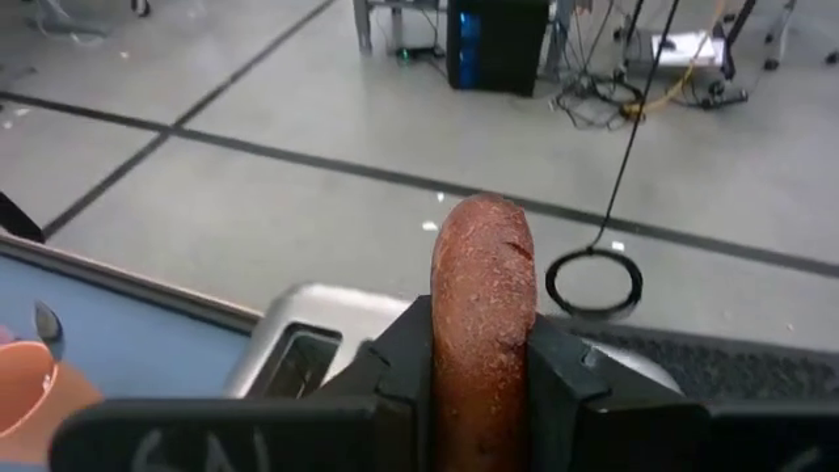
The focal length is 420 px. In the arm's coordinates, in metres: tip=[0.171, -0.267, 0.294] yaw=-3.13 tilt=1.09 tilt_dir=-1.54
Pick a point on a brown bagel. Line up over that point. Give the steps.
Brown bagel: pixel (481, 327)
Going straight down, the gripper lands at: (463, 308)
Gap right in the picture ≈ 0.002 m
Gap up in the picture ≈ -0.018 m
Picture right, in the arm's axes = (cos(yaw), sin(yaw)) = (cos(-3.13), sin(-3.13)) = (-1.000, -0.012)
Picture up, in the arm's axes = (-sin(yaw), cos(yaw)) = (0.012, -1.000)
Move = gap right × picture right + gap up × picture up = 0.002 × (-1.000, -0.012) + (-0.018) × (0.012, -1.000) = (-0.002, 0.018) m
Goal = tip + move = (0.171, -0.267) + (-0.002, 0.018) = (0.169, -0.249) m
Length of the move = √((-0.002)² + 0.018²) = 0.018 m
Lined up already (within 0.02 m)? 0.018 < 0.02, so yes
